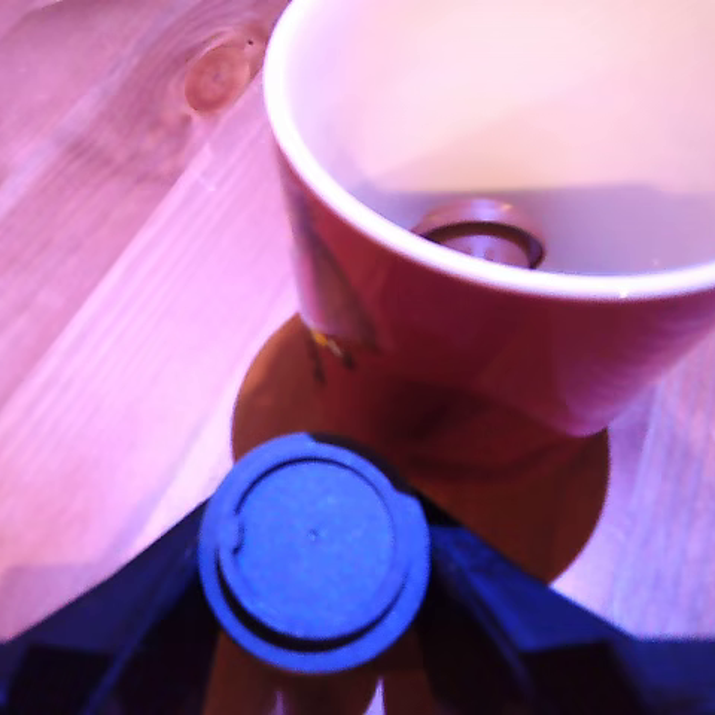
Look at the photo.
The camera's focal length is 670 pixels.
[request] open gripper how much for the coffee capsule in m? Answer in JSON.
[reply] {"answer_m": 0.032}
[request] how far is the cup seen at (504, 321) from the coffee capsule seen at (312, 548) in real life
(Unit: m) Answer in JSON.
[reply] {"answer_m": 0.040}
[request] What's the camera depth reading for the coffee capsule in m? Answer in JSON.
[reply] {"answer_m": 0.094}
